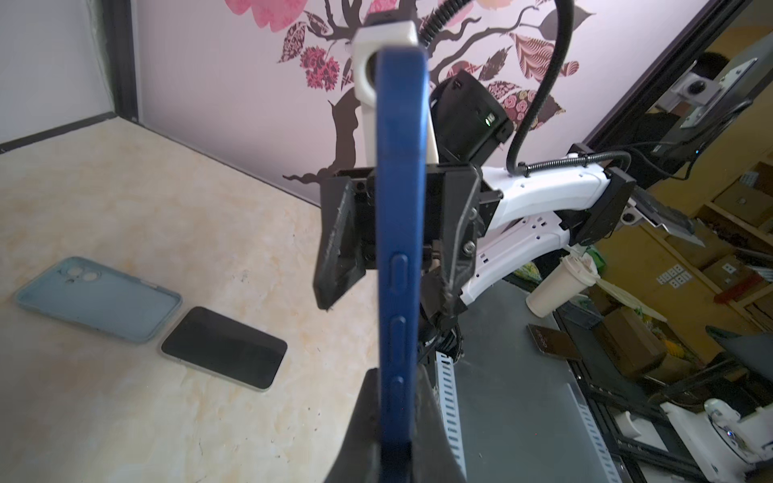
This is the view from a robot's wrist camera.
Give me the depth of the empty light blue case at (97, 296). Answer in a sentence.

Along the camera's viewing axis, the empty light blue case at (97, 296) is 35.7 centimeters out.

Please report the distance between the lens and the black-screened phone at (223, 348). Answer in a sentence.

The black-screened phone at (223, 348) sits 37.8 centimeters from the camera.

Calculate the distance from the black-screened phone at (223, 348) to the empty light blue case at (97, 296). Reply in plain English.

Straight-line distance, the black-screened phone at (223, 348) to the empty light blue case at (97, 296): 17.1 centimeters.

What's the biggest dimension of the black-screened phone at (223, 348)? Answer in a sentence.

End to end, the black-screened phone at (223, 348) spans about 14.8 centimeters.

